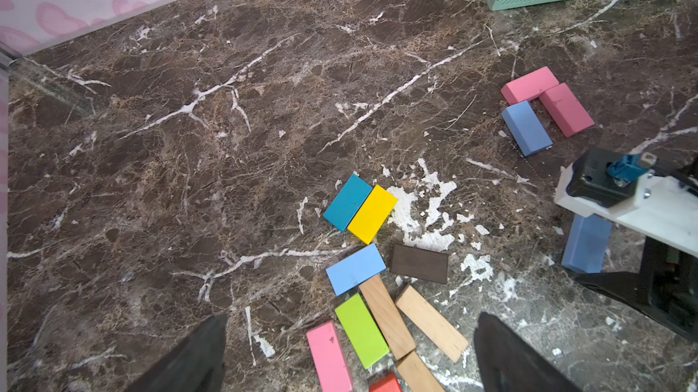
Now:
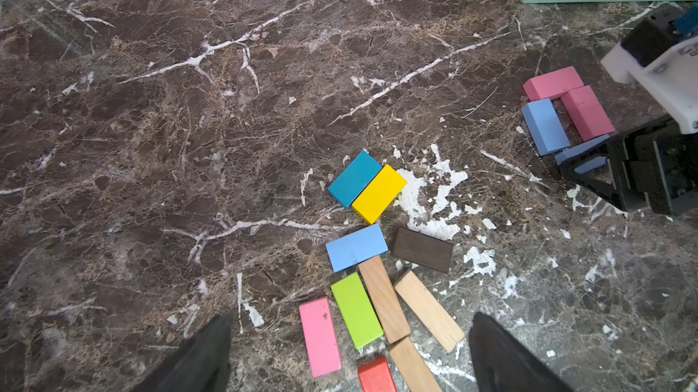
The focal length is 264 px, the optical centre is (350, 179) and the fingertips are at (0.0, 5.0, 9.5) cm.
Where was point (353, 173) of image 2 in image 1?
[345, 196]
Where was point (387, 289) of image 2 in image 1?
[389, 306]
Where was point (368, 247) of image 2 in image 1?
[367, 267]
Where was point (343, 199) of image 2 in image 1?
[339, 223]
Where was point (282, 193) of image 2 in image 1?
[281, 224]
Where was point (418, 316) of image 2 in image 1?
[422, 329]
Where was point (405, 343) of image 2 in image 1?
[412, 357]
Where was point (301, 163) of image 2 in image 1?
[295, 193]
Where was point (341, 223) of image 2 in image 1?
[339, 246]
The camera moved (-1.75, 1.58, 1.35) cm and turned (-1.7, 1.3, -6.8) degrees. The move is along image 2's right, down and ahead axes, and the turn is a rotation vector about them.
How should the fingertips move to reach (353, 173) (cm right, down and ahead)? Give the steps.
Match in image 1: (345, 196)
Lens distortion: small
Corrected for the turn = (345, 196) rotated by (1.7, -1.3, 6.8) degrees = (338, 187)
Shift in x = 338 - 353 = -15 px
Pixels from centre = 338 - 350 = -12 px
Depth = (focal length * move right - pixels from centre * move ahead) / shift = (264 * (-1.75) - (-12) * 1.35) / (-15) = (-462 - (-16.2)) / (-15) = -445.8 / (-15) = 29.7 cm
Right of the camera = (x - centre x) * depth / focal length = (353 - 350) * 29.7 / 264 = 0.3 cm
Down from the camera = (y - centre y) * depth / focal length = (173 - 179) * 29.7 / 264 = -0.7 cm
Offset = (right, down, depth) - fingertips = (0.3, -0.7, 29.7) - (0.0, 5.0, 9.5) = (0.3, -5.7, 20.2) cm
Between the fingers? no
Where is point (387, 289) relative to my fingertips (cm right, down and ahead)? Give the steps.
Match in image 1: (389, 306)
Lens distortion: small
Corrected for the turn = (389, 306) rotated by (1.7, -1.3, 6.8) degrees = (368, 299)
Shift in x = 368 - 387 = -19 px
Pixels from centre = 368 - 350 = 18 px
Depth = (focal length * move right - pixels from centre * move ahead) / shift = (264 * (-1.75) - 18 * 1.35) / (-19) = (-462 - 24.3) / (-19) = -486.3 / (-19) = 25.6 cm
Right of the camera ≈ 3.7 cm
Down from the camera ≈ 10.0 cm
Offset = (right, down, depth) - fingertips = (3.7, 10.0, 25.6) - (0.0, 5.0, 9.5) = (3.7, 5.0, 16.1) cm
Between the fingers? no
